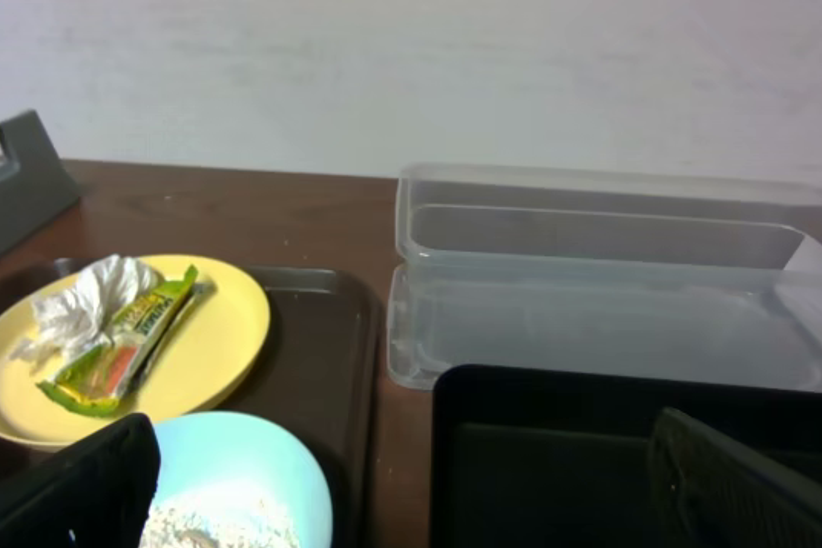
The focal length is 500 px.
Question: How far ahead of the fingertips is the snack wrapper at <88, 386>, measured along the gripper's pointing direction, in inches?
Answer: The snack wrapper at <88, 386>: 6.8 in.

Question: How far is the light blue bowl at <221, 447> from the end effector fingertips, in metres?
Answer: Looks like 0.178 m.

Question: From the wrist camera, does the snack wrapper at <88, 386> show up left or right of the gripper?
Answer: Hmm, left.

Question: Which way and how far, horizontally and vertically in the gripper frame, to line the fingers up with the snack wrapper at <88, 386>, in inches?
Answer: The gripper should go 7.4 in left and 4.6 in down.

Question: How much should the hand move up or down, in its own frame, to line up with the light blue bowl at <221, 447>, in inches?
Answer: Move the gripper 4.2 in down.

